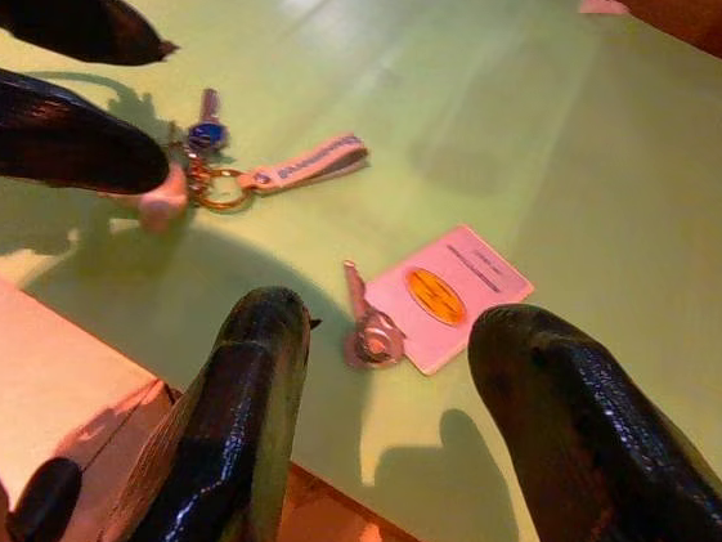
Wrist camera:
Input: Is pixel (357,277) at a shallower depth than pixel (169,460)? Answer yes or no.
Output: No.
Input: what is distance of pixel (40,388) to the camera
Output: 74.9 centimeters.
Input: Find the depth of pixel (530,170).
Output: 31.9 centimeters.
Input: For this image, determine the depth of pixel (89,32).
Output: 19.2 centimeters.
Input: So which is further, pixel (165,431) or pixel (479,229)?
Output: Pixel (479,229).
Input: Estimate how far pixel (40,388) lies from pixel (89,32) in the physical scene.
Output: 72.1 centimeters.
